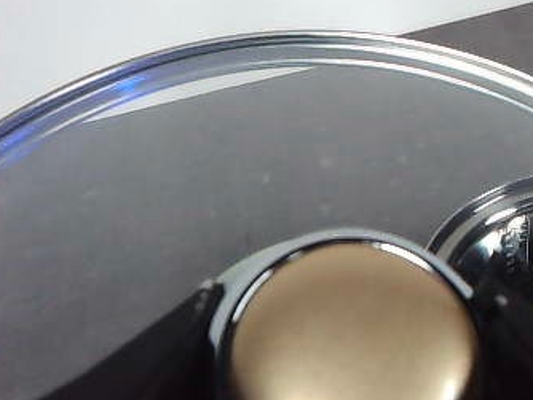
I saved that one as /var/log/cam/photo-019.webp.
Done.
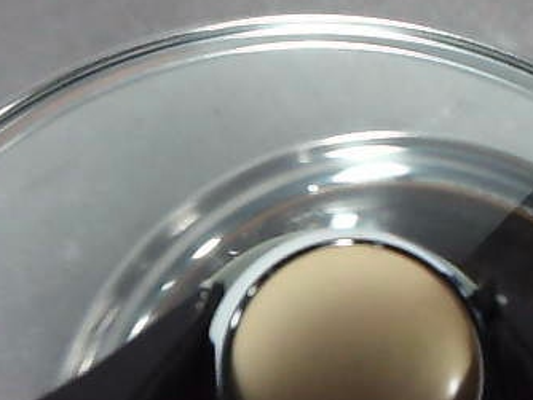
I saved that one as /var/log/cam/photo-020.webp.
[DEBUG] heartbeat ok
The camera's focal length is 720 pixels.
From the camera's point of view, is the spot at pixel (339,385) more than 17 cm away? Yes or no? No
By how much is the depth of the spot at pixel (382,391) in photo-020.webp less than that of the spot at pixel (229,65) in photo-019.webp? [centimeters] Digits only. 10.8
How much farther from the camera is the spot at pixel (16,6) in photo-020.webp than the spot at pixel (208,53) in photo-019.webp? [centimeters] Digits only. 38.4
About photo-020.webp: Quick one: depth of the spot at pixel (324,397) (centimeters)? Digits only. 10.0
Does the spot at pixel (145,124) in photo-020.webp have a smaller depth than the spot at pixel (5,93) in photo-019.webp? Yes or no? Yes
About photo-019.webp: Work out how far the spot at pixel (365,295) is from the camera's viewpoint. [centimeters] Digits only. 11.1
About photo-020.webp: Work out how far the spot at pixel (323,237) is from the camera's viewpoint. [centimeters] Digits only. 11.1
